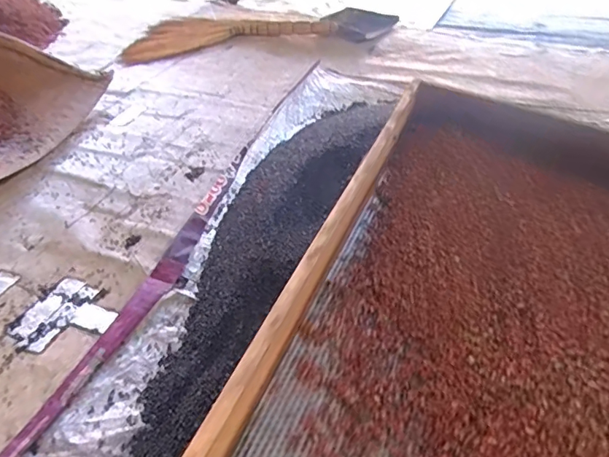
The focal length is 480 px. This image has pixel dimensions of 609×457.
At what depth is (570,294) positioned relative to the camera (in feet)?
2.148

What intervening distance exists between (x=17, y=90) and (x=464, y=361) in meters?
1.391

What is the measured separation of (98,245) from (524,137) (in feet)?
2.889

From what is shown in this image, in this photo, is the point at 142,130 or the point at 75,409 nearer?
the point at 75,409

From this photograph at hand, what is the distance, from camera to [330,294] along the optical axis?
2.047 feet

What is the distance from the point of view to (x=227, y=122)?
132.8cm

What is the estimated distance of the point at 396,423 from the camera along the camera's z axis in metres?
0.519

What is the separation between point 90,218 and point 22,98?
0.569 meters

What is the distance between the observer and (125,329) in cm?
82.1

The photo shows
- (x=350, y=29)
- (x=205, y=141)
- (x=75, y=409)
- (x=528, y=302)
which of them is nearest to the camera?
(x=528, y=302)

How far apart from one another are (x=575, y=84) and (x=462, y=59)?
35.5 centimetres

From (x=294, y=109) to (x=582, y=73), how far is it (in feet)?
3.032

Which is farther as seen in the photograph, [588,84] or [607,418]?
[588,84]

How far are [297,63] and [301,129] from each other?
0.404 m

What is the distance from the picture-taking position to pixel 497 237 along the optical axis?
0.725 m

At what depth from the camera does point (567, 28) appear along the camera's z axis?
5.800 feet

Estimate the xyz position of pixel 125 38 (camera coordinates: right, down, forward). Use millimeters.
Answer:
(-662, -703, 1783)

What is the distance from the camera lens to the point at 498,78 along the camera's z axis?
1517 millimetres

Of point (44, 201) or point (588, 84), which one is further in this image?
point (588, 84)

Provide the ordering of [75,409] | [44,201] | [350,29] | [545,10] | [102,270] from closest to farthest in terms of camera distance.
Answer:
1. [75,409]
2. [102,270]
3. [44,201]
4. [350,29]
5. [545,10]

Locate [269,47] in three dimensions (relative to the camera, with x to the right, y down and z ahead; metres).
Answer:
(-0.121, -0.627, 1.658)

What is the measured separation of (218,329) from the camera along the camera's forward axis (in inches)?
31.59

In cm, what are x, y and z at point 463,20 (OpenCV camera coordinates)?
(61.4, -80.5, 185.2)
